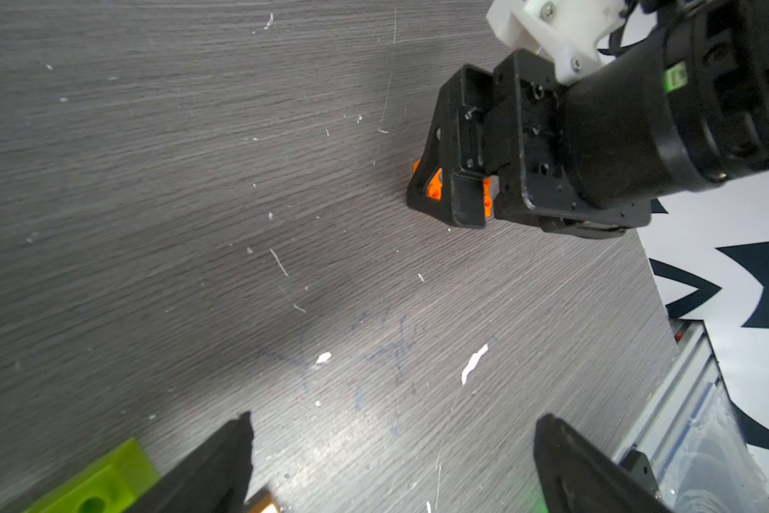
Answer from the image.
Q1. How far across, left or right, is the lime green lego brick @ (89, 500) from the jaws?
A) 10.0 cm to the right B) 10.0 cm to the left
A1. B) 10.0 cm to the left

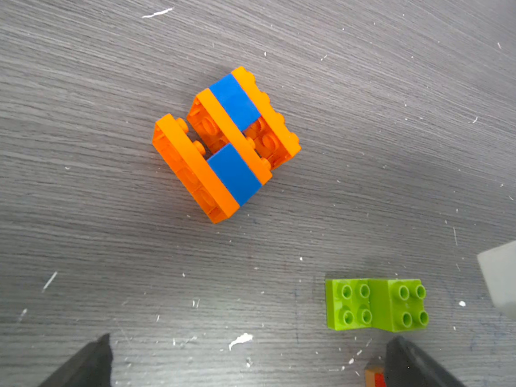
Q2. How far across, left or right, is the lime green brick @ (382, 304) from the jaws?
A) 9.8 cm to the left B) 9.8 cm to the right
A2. B) 9.8 cm to the right

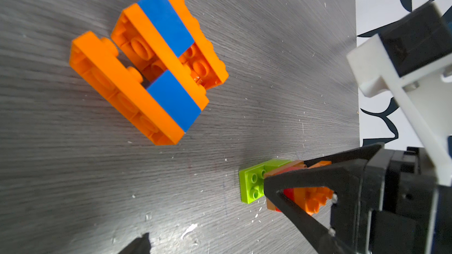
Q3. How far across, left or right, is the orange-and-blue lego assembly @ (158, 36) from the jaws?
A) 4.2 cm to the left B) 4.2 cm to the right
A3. A) 4.2 cm to the left

